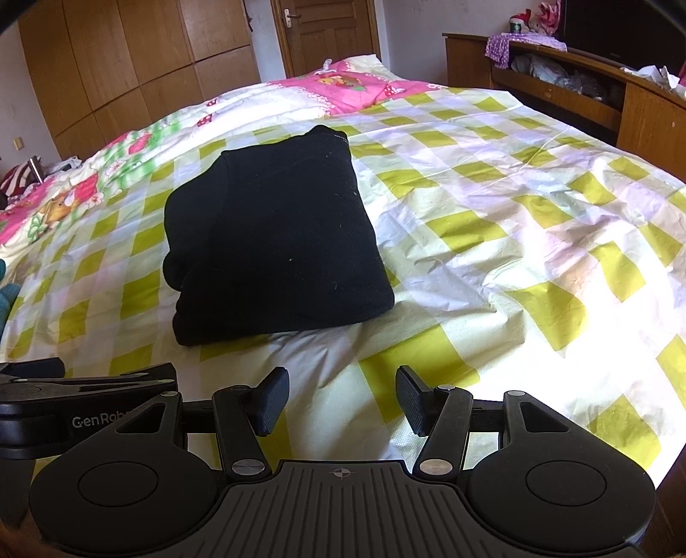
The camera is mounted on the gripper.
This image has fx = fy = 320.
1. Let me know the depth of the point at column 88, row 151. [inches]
It's about 63.7 in away.
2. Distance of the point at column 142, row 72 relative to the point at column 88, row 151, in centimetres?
Estimated: 70.9 cm.
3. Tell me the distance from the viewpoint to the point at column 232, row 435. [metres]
That's 0.068 m.
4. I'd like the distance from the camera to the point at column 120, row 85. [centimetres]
Estimated at 141.4 cm.
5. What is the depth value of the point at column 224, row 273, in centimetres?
Maybe 20.0 cm.
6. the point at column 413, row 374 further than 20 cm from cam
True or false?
False
